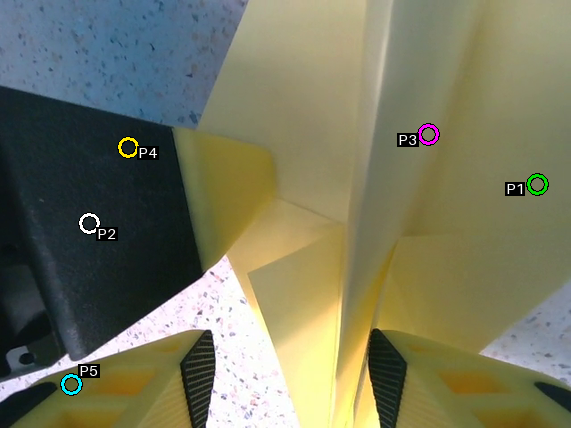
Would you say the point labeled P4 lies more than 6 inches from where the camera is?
no
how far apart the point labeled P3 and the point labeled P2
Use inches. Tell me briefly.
I'd say 3.7 inches.
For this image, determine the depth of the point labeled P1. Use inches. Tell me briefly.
About 3.8 inches from the camera.
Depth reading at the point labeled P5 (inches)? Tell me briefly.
Somewhere near 2.5 inches.
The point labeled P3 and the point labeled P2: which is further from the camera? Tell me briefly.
The point labeled P3 lies farther out.
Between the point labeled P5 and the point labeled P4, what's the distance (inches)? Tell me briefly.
My estimate is 1.8 inches.
